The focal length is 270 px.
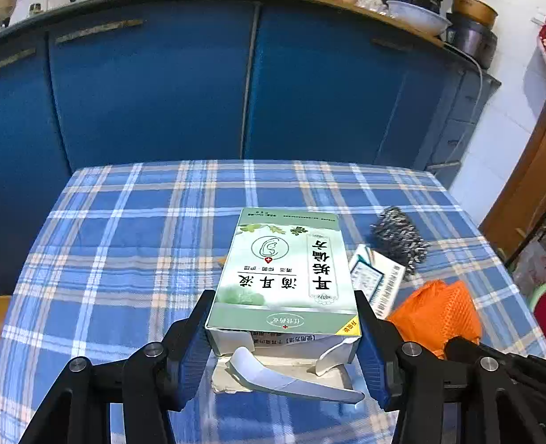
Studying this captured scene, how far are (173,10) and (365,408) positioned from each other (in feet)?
1.84

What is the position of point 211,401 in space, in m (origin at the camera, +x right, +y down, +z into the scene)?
(-0.042, 0.118, 0.149)

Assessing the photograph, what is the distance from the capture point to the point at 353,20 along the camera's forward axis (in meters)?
0.47

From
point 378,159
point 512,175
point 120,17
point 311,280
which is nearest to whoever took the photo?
point 311,280

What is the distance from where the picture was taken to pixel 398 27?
50.7cm

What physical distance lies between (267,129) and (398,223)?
42.6cm

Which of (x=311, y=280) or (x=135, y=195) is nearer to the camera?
(x=311, y=280)

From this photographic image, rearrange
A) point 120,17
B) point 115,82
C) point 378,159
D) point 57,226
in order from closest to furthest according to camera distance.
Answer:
point 57,226 → point 120,17 → point 115,82 → point 378,159

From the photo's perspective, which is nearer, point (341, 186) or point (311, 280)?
point (311, 280)

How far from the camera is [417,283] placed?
0.778ft

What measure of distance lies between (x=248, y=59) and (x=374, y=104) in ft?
1.29

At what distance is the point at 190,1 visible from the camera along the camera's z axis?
0.33 m

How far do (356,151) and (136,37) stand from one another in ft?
2.14

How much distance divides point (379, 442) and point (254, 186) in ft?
0.94

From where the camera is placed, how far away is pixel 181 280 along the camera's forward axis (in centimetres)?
21.7

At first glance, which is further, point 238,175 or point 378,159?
point 378,159

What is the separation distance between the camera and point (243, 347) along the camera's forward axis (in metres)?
0.10

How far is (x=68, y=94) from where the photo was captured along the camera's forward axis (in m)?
0.33

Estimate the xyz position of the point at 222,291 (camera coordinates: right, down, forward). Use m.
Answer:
(-0.020, 0.027, 0.105)

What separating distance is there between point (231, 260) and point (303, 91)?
540 millimetres

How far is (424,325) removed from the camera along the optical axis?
157mm

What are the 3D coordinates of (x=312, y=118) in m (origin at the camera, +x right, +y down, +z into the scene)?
(0.092, -0.249, 0.621)

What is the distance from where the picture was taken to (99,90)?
0.36 metres
